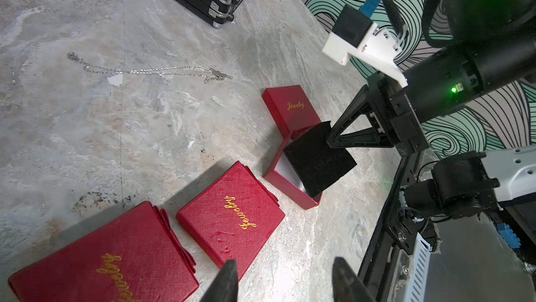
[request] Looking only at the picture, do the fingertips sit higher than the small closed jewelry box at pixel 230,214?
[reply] no
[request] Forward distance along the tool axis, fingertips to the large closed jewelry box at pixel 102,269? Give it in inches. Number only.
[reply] 1.5
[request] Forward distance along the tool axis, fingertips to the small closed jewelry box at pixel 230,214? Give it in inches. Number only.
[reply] 4.1
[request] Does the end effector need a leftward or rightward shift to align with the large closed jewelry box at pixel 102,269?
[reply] left
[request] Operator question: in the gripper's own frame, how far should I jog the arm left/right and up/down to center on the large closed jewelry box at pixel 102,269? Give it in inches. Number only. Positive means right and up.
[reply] (-5.3, -2.3)
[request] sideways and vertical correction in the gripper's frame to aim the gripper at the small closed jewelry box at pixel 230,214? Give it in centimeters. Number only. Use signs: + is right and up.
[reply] (-5.7, -7.1)
